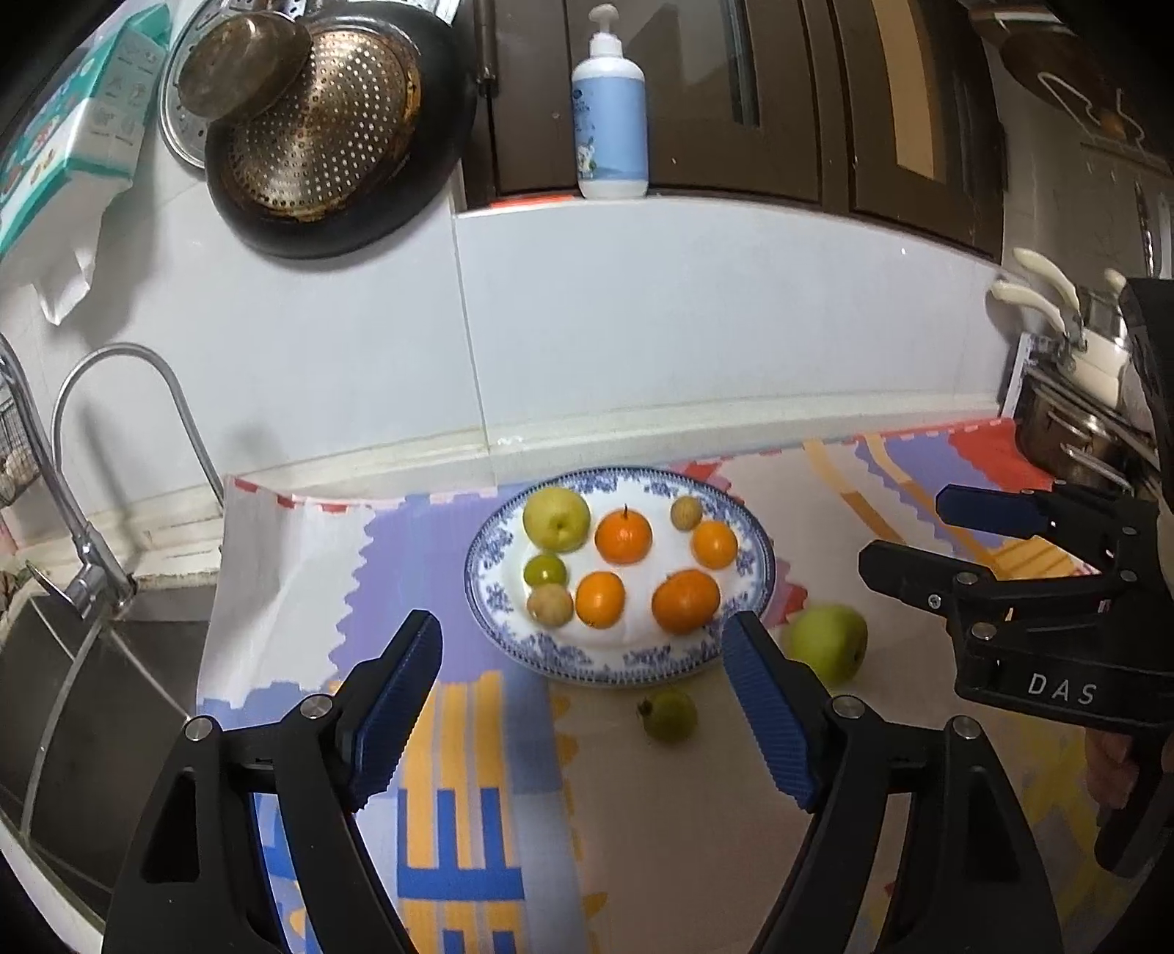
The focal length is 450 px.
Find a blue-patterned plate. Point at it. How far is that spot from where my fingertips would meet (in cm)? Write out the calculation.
Where the fingertips would meet: pixel (580, 616), depth ≈ 13.1 cm
Blue-patterned plate: pixel (629, 654), depth ≈ 25.0 cm
Ahead = object depth - fingertip depth = 25.0 - 13.1 = 11.9 cm
Right of the fingertips ≈ 2.8 cm
Down from the fingertips ≈ 5.5 cm
Total distance = √(ahead² + right² + down²) = √(11.9² + 2.8² + 5.5²) = 13.4 cm
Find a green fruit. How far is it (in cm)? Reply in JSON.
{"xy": [829, 637], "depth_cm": 20.5}
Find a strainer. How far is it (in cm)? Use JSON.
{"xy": [279, 177], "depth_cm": 20.1}
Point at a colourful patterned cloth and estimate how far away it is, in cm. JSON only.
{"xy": [532, 823], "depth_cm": 17.6}
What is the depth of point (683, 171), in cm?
33.8
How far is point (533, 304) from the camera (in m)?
0.335
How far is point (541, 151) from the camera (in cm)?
31.4
